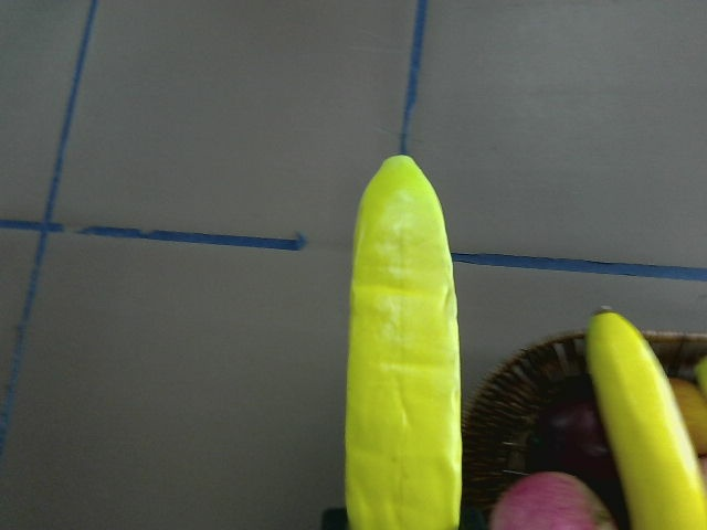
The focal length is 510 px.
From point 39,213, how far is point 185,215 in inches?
7.40

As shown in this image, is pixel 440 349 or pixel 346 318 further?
pixel 346 318

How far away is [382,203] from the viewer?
143 millimetres

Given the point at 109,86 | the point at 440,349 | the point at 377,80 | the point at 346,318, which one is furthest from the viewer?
the point at 109,86

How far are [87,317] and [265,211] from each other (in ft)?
0.722

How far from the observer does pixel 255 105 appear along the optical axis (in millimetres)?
528

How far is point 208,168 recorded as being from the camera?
1.732 ft

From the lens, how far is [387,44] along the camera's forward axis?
503 millimetres

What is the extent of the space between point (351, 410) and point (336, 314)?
1.086 ft

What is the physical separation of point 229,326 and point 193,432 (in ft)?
0.337

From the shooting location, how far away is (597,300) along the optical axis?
410mm

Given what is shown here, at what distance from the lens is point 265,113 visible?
0.523 m

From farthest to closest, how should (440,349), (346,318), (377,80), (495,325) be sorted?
(377,80) > (346,318) > (495,325) > (440,349)

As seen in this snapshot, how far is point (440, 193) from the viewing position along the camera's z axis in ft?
1.509

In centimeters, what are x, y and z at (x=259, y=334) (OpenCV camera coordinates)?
(-9.0, 6.6, 47.9)

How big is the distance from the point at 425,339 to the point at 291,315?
35.3 cm

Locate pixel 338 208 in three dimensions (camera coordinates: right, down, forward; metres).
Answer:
(-0.015, -0.052, 0.482)

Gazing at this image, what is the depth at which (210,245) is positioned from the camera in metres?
0.510

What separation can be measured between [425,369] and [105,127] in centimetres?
56.4

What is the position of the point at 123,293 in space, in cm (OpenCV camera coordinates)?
(-23.8, 3.1, 52.5)

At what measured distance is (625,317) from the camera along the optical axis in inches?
15.85

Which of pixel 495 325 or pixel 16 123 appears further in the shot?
pixel 16 123

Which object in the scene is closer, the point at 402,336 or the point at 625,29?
the point at 402,336
